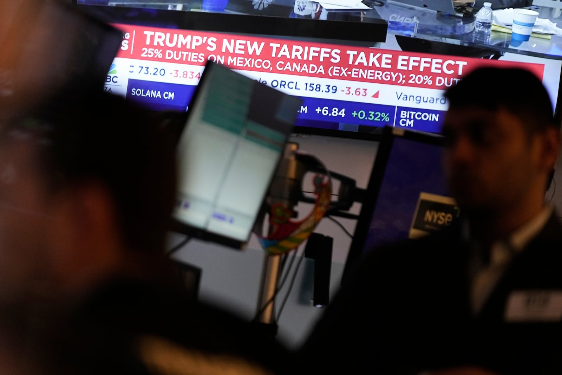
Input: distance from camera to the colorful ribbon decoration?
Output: roughly 2.51m
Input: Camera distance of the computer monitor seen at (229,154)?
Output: roughly 2.38m
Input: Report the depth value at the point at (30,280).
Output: roughly 1.56m
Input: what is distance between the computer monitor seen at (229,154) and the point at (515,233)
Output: roughly 0.76m
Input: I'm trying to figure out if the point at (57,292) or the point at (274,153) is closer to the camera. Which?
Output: the point at (57,292)
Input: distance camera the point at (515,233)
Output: roughly 2.05m
